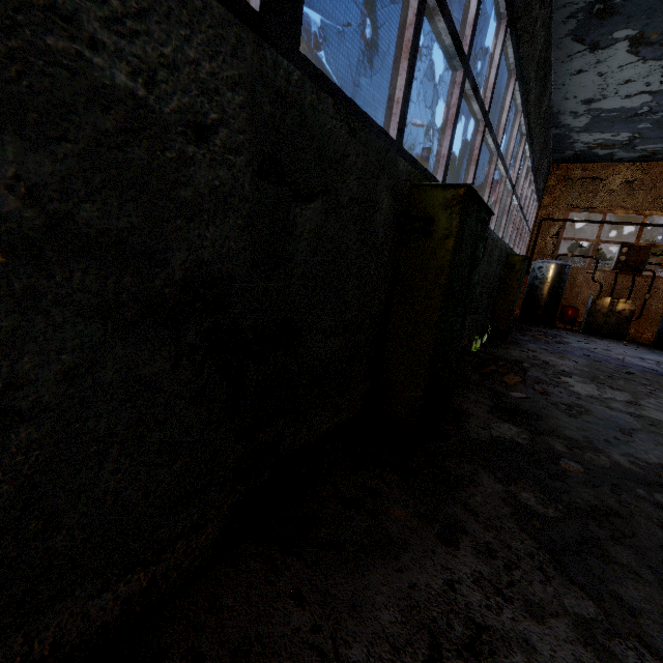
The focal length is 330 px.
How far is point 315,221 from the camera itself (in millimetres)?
1896

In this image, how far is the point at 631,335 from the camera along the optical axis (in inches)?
543

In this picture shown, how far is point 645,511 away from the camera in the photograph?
9.55 feet

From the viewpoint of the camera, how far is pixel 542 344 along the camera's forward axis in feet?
33.2

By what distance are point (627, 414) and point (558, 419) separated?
1.54 m

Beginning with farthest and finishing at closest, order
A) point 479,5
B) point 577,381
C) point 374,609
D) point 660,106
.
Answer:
point 660,106 > point 577,381 > point 479,5 > point 374,609

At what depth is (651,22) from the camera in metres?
6.35

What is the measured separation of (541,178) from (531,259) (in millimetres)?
3786

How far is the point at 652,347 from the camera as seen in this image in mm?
12672

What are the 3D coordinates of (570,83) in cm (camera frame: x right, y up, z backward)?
(620, 644, -861)

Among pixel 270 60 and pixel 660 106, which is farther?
pixel 660 106

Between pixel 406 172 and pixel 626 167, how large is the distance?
16238mm

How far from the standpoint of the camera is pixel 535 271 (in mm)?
14320

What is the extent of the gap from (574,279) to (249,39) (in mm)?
17320

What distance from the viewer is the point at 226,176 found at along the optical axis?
1.35 metres

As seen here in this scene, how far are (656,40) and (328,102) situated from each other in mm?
9604

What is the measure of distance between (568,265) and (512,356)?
8.62m

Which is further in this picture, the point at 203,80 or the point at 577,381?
the point at 577,381

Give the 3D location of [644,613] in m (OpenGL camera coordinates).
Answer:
(1.86, -1.67, -1.97)

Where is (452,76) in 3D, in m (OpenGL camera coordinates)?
(1.24, 2.63, -3.41)

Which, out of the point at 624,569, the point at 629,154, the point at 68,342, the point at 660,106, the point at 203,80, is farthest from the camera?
the point at 629,154

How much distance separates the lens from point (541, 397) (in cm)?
540

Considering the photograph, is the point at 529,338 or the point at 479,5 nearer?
the point at 479,5
